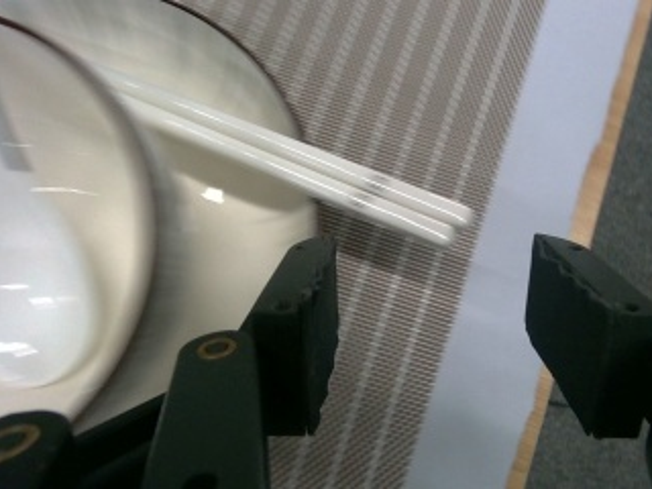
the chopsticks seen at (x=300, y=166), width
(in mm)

13 mm

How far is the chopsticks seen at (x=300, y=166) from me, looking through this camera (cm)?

13.8 cm

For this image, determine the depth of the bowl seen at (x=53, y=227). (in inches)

6.0 in

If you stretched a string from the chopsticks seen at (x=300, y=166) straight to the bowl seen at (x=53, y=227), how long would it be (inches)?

3.6 in

